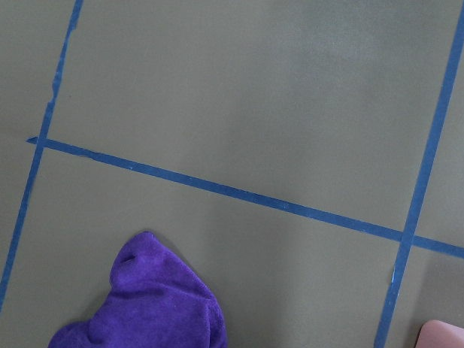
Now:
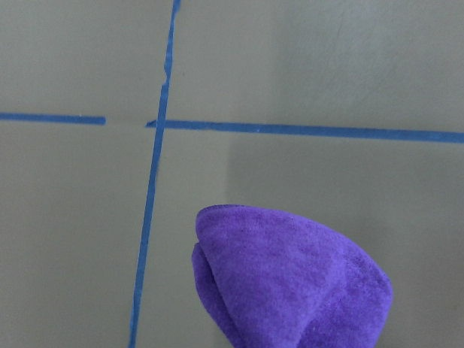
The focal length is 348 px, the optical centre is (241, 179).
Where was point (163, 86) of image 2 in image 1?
[49, 104]
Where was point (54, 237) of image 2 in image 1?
out of view
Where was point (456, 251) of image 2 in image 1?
[280, 312]
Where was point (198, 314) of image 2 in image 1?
[52, 331]
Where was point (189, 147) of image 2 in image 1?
[64, 171]
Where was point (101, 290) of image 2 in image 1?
out of view
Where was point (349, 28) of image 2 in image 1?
[230, 85]
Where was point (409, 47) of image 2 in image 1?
[279, 116]
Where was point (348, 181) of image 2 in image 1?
[203, 232]
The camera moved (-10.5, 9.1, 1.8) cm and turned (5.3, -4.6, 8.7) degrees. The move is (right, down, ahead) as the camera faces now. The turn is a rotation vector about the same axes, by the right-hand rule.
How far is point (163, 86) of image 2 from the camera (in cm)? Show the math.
Match in image 1: (49, 104)
Lens distortion: small
With the camera's turn undone = (49, 104) rotated by (-5.3, 4.6, -8.7) degrees = (80, 165)
Parallax in x = 80 - 163 = -83 px
Pixels from centre = 80 - 241 = -161 px
Depth = (focal length * move right - pixels from centre * move ahead) / parallax = (348 * (-10.5) - (-161) * 1.8) / (-83) = (-3654 - (-289.8)) / (-83) = -3364.2 / (-83) = 40.5 cm
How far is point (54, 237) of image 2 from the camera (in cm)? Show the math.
Match in image 1: out of view, so can't triangulate
Depth by eye ≈ 42.1 cm
